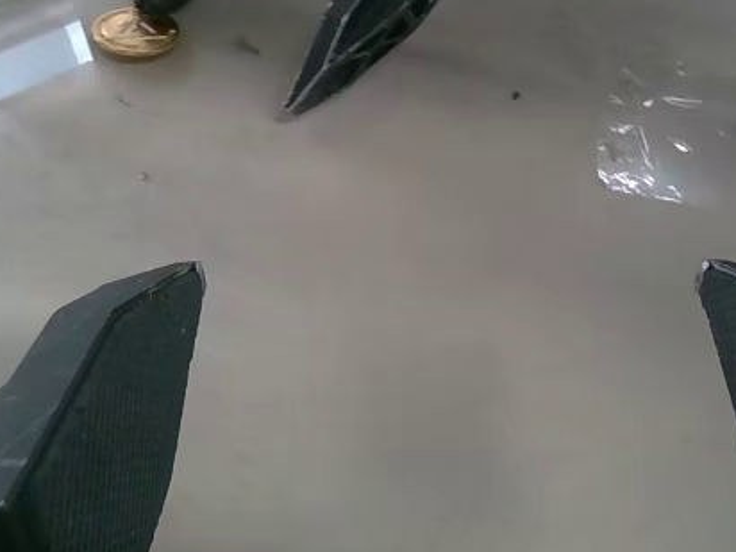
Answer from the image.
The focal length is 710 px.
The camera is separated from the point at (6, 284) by 6.1 inches.
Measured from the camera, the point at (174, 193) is 6.8 inches away.
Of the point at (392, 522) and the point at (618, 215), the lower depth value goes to the point at (392, 522).
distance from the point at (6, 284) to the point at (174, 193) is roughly 1.7 inches
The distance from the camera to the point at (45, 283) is 6.2 inches.
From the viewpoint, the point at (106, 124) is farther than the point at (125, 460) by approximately 4.2 inches.
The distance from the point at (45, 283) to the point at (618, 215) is 5.5 inches.
